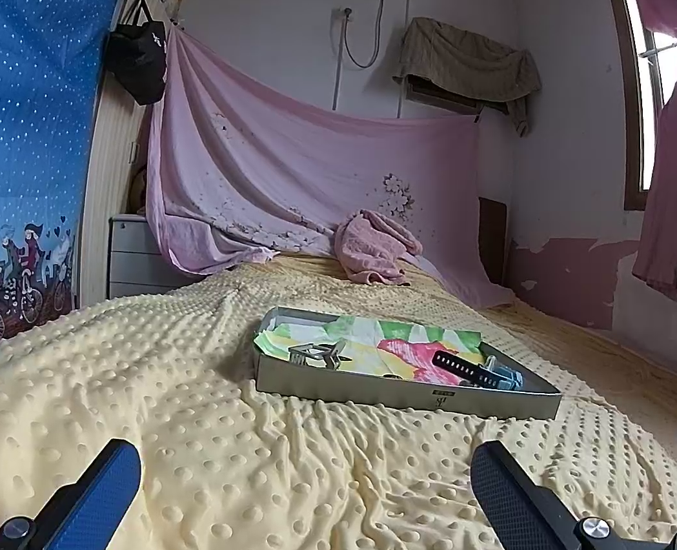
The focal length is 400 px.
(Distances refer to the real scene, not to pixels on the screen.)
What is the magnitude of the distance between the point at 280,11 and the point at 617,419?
2332 millimetres

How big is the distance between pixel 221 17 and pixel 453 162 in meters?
1.522

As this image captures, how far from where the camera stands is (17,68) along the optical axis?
60.2cm

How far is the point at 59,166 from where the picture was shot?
0.899 metres

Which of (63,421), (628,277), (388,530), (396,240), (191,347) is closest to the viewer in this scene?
(63,421)

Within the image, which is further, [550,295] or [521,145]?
[521,145]

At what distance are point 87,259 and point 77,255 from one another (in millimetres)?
83

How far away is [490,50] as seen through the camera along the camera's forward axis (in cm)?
189.5

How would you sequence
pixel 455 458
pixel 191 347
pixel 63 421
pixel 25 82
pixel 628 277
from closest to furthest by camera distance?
pixel 63 421 < pixel 455 458 < pixel 191 347 < pixel 25 82 < pixel 628 277

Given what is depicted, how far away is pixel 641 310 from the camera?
109.9 cm

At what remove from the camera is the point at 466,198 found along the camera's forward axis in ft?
6.652

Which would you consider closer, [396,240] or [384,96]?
[396,240]

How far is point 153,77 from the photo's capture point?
125.2 cm

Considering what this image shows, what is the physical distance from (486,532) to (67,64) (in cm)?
132.8

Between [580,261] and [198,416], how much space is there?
168.2 centimetres

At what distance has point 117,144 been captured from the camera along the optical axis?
1.386 m

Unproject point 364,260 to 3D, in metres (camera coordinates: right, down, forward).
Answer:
(0.093, -0.053, 1.436)

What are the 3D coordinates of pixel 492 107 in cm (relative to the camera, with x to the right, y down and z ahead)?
(88.5, -98.2, 202.9)

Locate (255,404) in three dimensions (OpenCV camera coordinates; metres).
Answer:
(-0.069, 0.107, 0.312)

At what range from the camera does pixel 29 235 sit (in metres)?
0.789

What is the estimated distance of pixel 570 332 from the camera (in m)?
1.244

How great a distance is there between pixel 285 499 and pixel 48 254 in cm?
103.8
